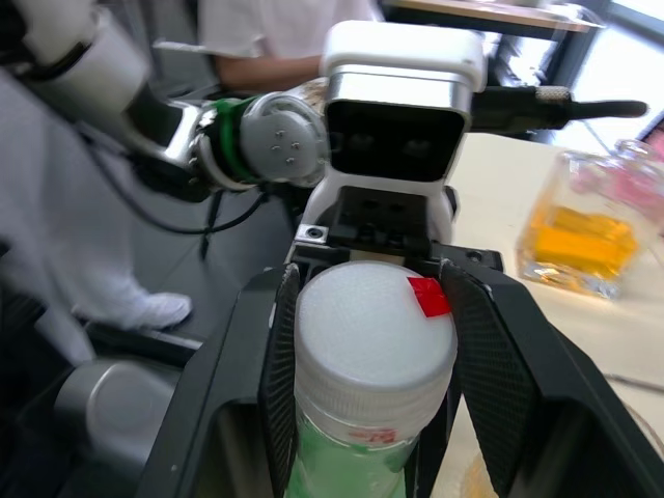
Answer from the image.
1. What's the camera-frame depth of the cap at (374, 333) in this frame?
8.9 cm
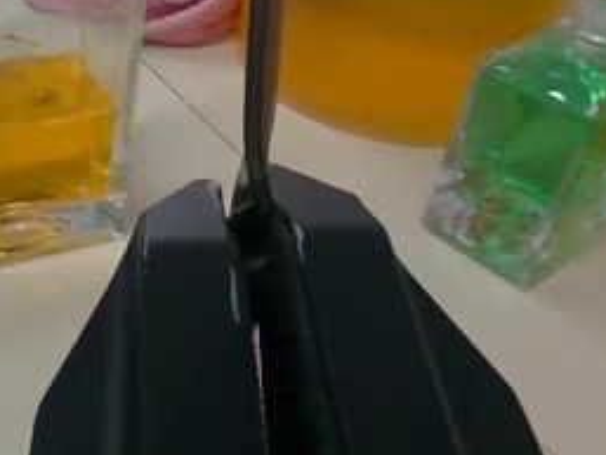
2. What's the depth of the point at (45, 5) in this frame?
30.6 cm
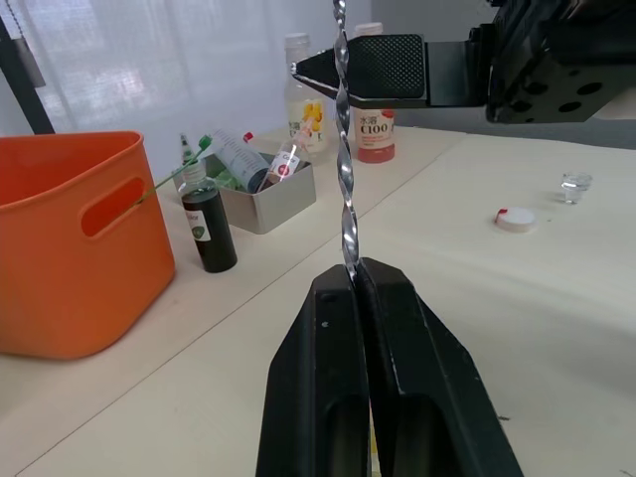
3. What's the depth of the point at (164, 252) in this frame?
39.2 cm
